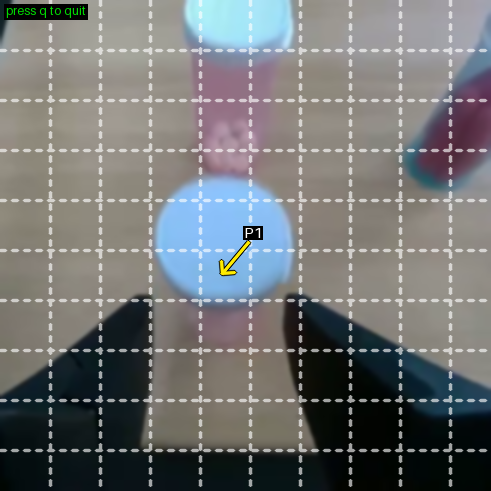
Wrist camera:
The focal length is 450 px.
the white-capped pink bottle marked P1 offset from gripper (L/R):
left: 0.4 centimetres
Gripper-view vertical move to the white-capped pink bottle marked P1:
up
